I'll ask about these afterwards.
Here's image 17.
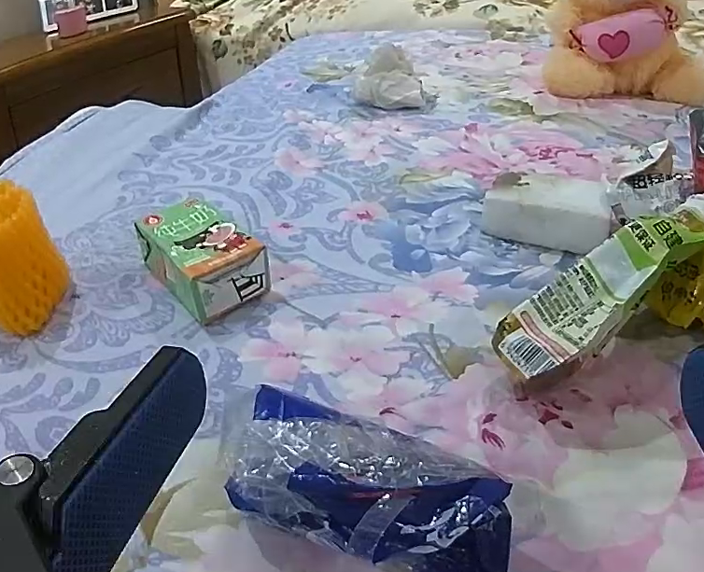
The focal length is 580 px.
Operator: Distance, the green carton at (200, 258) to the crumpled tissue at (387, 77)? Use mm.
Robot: 318 millimetres
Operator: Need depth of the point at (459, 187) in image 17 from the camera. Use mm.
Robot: 407 millimetres
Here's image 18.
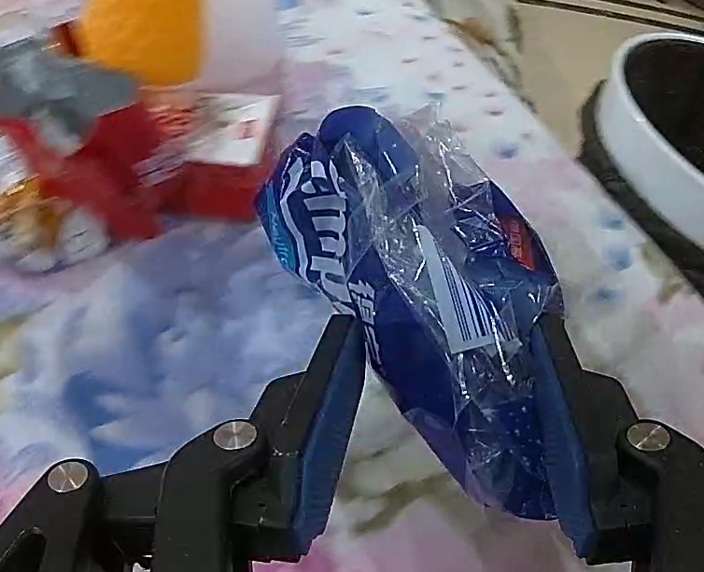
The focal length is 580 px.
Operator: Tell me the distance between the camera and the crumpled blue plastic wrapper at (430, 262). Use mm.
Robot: 113 millimetres
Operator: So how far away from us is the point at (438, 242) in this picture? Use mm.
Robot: 115 millimetres
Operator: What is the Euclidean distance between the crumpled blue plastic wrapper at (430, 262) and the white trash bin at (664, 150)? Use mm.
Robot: 174 millimetres
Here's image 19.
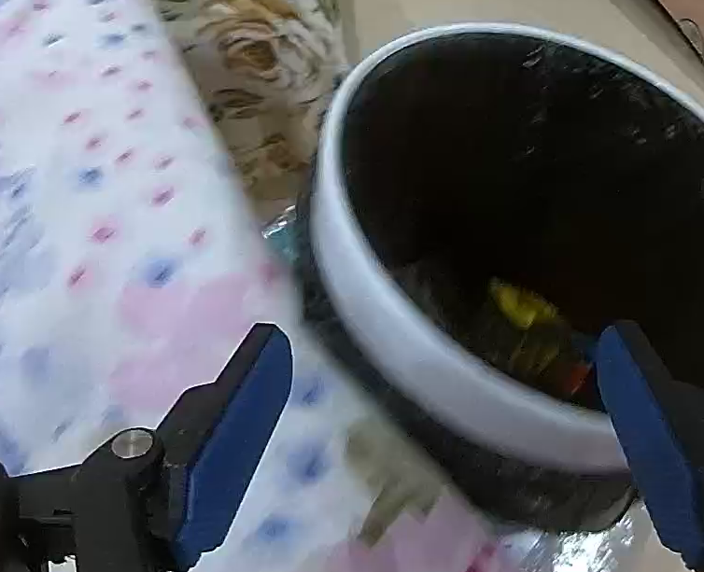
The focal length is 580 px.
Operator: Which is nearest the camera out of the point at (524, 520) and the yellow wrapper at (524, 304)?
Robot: the point at (524, 520)
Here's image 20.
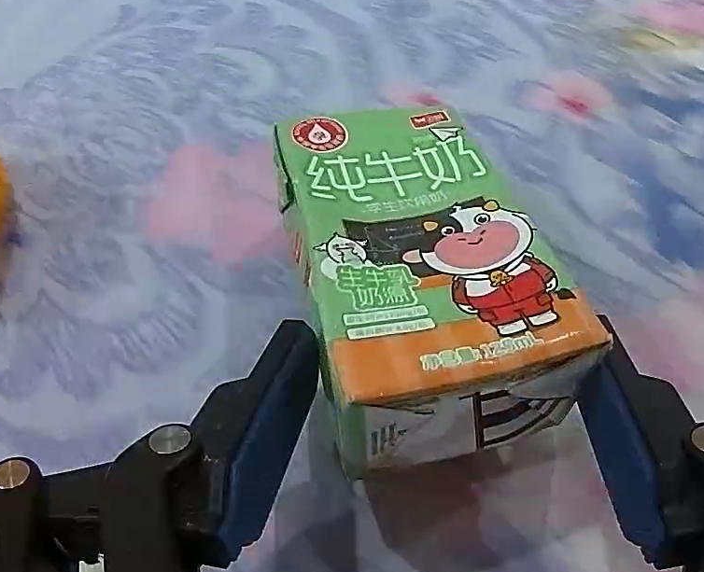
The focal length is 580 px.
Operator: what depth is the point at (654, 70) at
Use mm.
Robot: 197 millimetres
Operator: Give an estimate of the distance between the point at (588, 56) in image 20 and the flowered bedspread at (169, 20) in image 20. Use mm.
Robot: 177 millimetres
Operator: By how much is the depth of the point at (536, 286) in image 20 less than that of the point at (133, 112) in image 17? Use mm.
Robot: 481 millimetres
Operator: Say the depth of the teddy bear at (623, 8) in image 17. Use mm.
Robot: 472 millimetres
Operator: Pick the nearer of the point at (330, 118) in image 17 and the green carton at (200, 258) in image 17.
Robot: the green carton at (200, 258) in image 17
